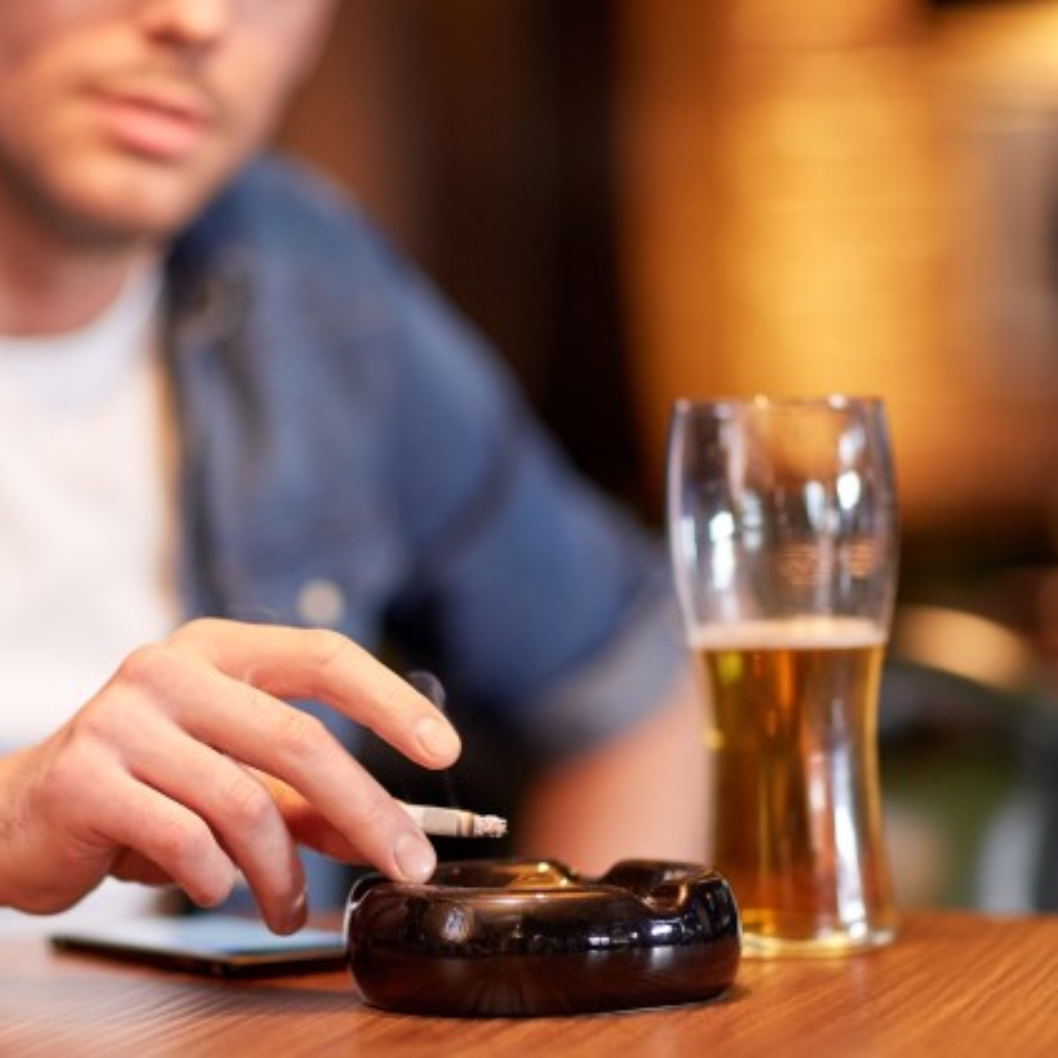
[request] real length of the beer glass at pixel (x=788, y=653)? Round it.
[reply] Around 7 in, longest side.
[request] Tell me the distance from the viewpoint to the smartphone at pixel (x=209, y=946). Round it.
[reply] Depth: 44 in.
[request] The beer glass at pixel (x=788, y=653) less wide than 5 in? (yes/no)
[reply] Yes.
